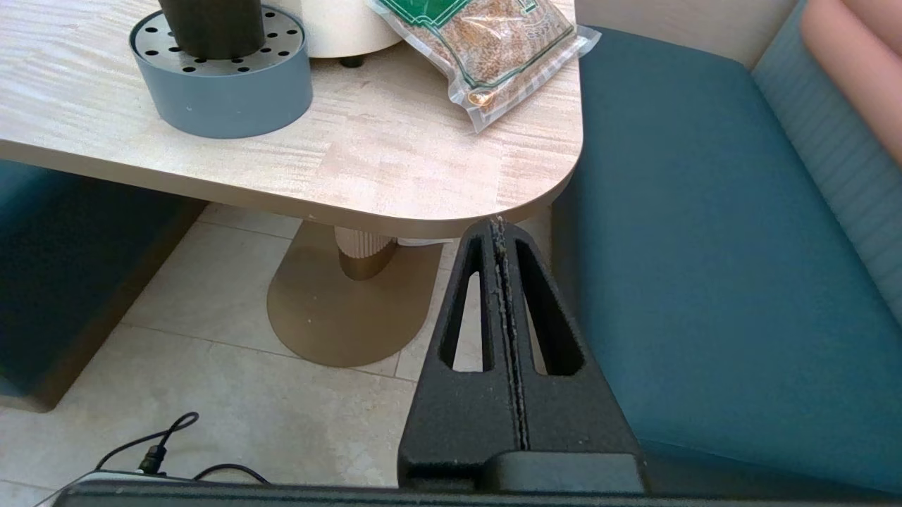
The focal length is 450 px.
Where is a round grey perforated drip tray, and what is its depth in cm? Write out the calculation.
Position in the image: (236, 97)
Edges: (144, 77), (309, 69)
Apparent size = √((309 - 144)² + (77 - 69)²) = 165 px
Real size ≈ 11.3 cm
Depth = focal length · real size / apparent size = 450 · 11.3 / 165 = 30.8 cm
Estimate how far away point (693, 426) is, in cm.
55.9
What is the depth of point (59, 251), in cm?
73.7
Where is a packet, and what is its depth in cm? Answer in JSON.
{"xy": [499, 43], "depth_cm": 37.3}
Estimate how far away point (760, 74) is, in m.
1.149
